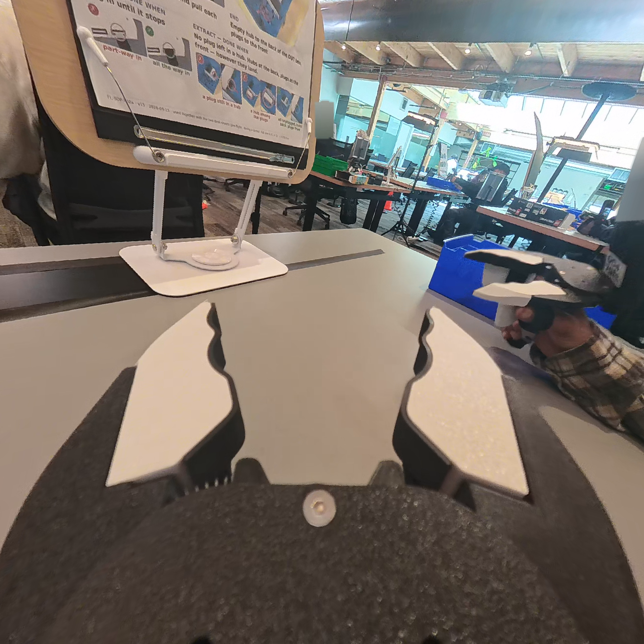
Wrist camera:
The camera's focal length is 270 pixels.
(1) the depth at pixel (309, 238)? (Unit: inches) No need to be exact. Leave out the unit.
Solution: 27
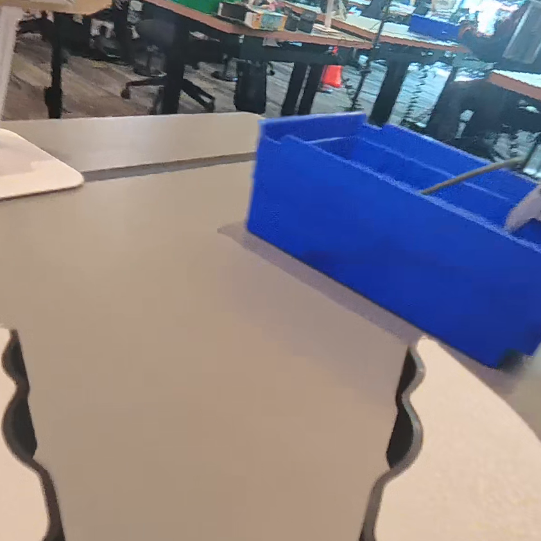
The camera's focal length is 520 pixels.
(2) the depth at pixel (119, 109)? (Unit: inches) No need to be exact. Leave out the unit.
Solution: 139
